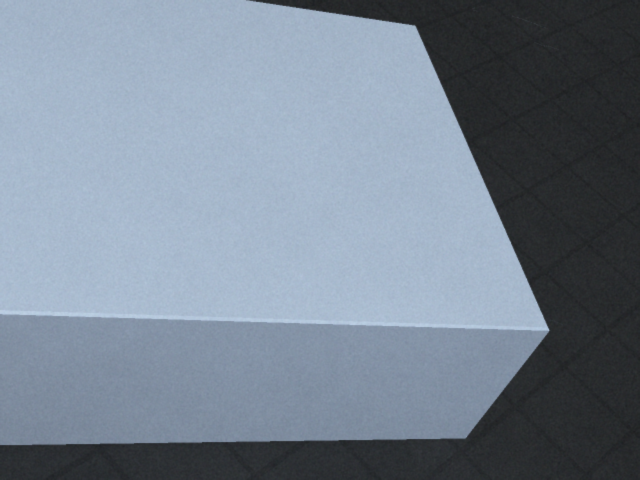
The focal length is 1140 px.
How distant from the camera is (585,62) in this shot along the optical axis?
2.157ft

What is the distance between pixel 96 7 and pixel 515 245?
219mm

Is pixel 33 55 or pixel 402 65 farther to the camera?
pixel 402 65

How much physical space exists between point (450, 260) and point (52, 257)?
13.7 centimetres

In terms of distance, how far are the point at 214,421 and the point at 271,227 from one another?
0.068 meters

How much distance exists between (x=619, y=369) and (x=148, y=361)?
231 mm

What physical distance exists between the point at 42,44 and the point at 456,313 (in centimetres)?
17.0

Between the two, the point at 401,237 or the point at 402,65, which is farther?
the point at 402,65

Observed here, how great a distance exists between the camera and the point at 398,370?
385mm

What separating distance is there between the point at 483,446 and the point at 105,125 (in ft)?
0.609

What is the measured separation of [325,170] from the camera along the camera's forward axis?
0.403 m

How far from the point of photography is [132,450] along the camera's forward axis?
38.1cm

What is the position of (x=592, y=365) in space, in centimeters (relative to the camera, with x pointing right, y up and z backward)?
(11.6, -5.3, -48.7)

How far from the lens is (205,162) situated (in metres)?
0.384

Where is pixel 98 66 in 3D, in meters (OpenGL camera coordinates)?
(-0.077, 0.060, -0.399)

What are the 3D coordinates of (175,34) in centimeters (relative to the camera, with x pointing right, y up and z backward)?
(-5.4, 7.7, -42.6)

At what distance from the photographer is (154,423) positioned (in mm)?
376

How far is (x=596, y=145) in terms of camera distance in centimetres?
60.3

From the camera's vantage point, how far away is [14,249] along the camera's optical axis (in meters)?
0.331

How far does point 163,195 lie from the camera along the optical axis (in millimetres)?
367

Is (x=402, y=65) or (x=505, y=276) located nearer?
(x=505, y=276)
